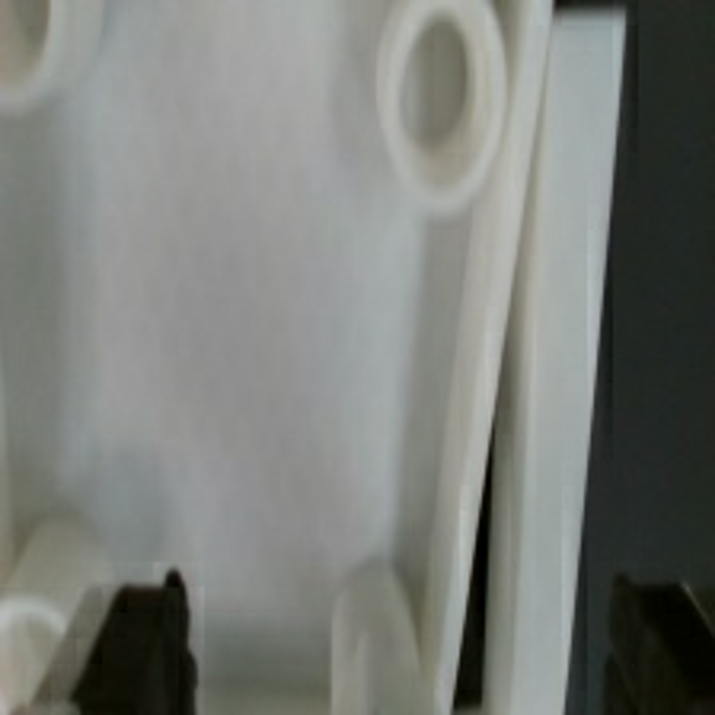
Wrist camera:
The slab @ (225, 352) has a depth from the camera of 17.4 cm.
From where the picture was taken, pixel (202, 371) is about 17.5 cm away.
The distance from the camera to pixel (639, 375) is 18.9 cm.
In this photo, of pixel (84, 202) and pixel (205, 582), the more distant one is pixel (205, 582).
